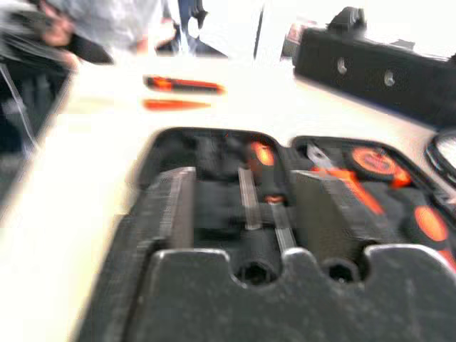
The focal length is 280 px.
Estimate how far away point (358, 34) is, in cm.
48.9
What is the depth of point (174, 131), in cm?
30.0
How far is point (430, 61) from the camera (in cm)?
40.2
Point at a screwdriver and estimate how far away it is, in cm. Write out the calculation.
Position in the image: (261, 163)
Edge pixels: (261, 199), (282, 193)
Size in pixels = √((282 − 261)² + (199 − 193)²) = 22 px
Actual size ≈ 1.9 cm
Distance = focal length × actual size / size in pixels = 280 × 1.9 / 22 = 24.2 cm
